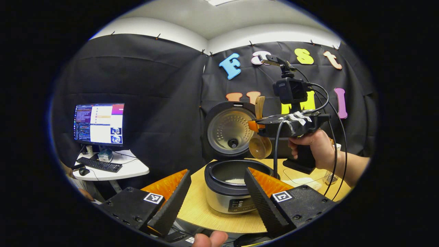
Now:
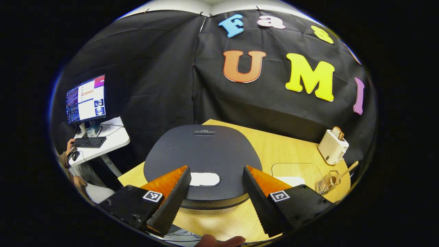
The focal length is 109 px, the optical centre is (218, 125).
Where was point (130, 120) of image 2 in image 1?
[142, 155]
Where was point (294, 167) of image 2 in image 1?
[300, 176]
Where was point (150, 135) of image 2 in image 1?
[160, 171]
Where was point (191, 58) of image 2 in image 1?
[197, 100]
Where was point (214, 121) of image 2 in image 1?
hidden
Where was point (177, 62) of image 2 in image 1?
[186, 105]
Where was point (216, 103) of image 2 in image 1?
hidden
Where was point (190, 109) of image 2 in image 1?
[199, 148]
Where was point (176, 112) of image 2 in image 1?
[185, 150]
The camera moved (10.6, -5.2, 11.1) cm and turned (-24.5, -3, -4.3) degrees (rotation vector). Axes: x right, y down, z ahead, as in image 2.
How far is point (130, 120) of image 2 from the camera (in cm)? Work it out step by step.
Match in image 1: (142, 155)
Lens distortion: too large to triangulate
Depth ~ 68.9 cm
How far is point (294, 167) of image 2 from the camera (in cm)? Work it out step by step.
Match in image 1: (300, 176)
Lens distortion: too large to triangulate
Depth ~ 35.4 cm
